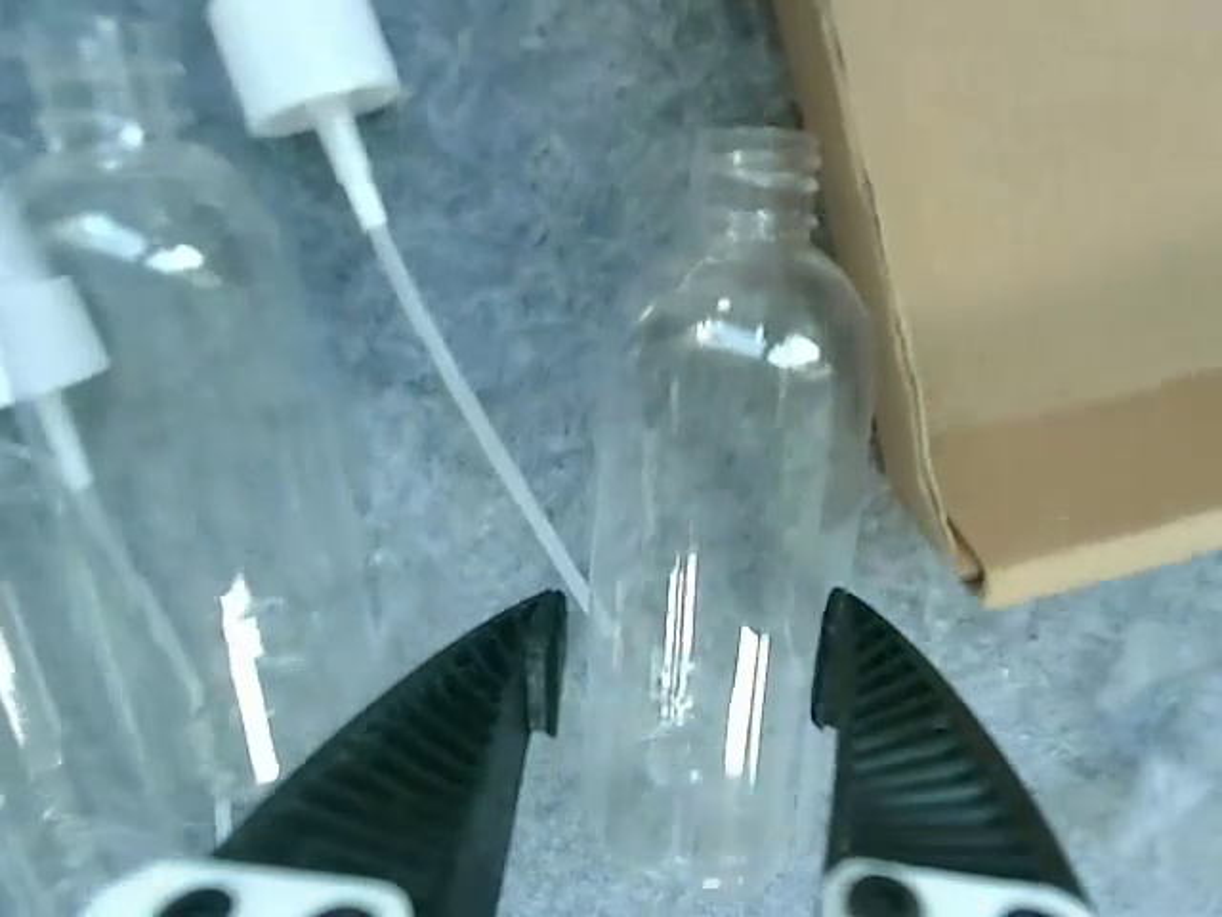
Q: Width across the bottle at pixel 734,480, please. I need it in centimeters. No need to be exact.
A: 5 cm.
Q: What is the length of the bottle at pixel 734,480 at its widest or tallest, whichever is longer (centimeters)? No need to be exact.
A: 15 cm.
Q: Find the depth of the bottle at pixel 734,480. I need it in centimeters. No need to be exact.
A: 16 cm.
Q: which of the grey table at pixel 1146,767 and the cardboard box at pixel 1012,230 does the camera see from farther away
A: The grey table.
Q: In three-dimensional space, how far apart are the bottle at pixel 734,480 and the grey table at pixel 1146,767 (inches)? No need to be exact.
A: 4 in.
